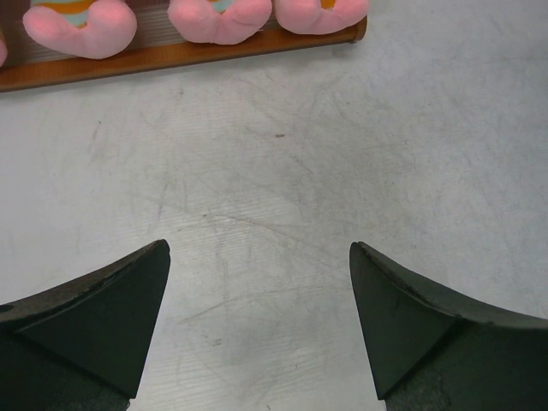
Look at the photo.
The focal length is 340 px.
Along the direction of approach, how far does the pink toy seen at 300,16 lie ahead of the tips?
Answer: 0.268 meters
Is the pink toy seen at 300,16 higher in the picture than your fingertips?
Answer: Yes
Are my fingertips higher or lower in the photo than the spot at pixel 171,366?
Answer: Higher
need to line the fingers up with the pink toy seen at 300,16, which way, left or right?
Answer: Right
